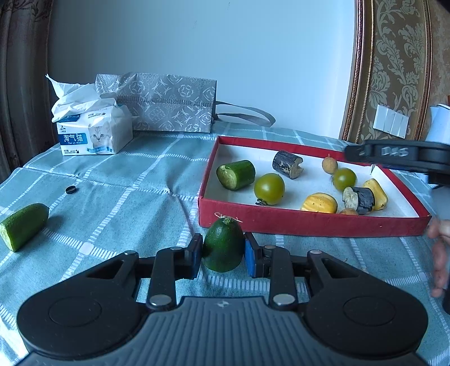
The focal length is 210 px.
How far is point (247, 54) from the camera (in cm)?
60.0
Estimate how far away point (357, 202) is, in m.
0.222
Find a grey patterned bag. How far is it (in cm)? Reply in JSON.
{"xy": [160, 102], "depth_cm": 42.1}
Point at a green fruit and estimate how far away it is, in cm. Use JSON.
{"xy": [224, 244], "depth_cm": 12.7}
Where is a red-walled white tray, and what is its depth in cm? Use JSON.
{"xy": [241, 207], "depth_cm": 18.1}
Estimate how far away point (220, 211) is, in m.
0.186
